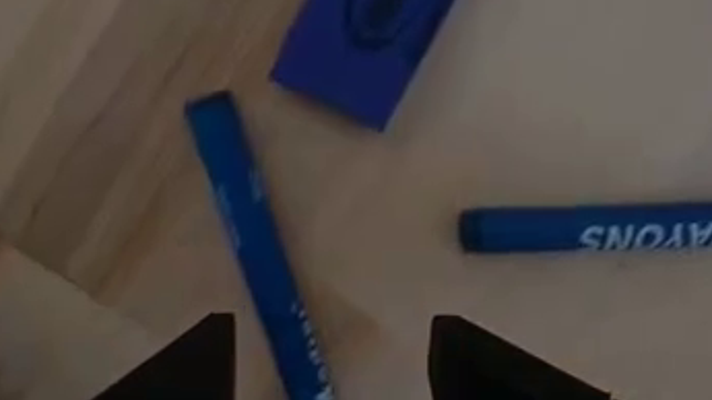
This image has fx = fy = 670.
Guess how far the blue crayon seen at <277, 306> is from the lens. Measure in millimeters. 116mm
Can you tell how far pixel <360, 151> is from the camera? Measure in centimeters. 11.7cm
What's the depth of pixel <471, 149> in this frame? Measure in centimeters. 11.9cm
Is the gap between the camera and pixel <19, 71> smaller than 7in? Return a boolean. true
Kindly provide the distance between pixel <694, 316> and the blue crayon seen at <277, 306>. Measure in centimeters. 7.9cm
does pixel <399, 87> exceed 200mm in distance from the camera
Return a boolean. false
